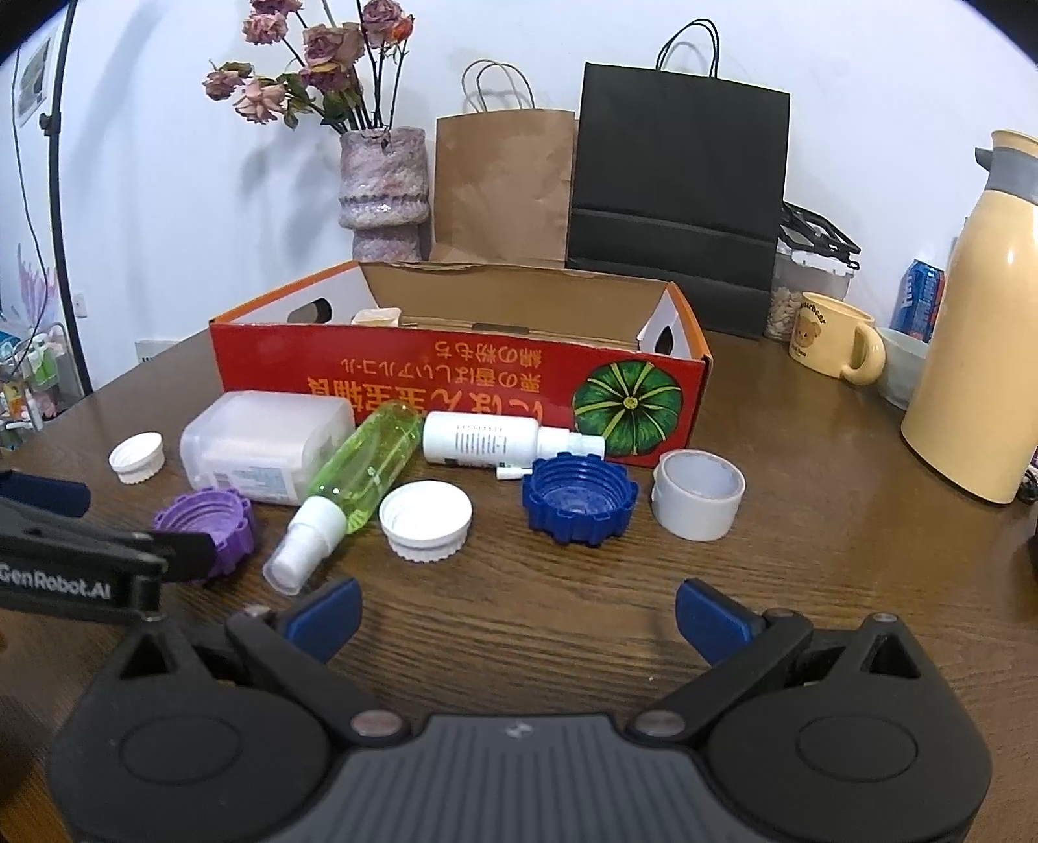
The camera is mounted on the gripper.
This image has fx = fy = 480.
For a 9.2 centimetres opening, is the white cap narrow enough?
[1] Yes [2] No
1

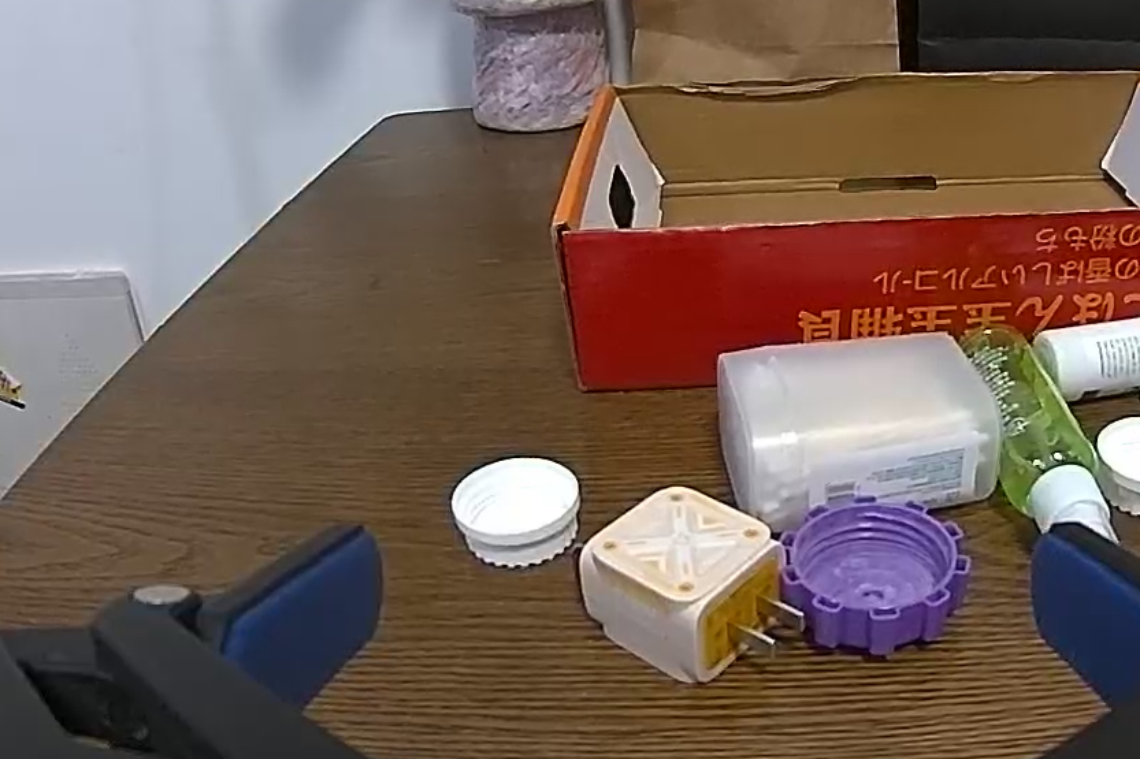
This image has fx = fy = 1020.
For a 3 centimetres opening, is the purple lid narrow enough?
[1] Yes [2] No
2

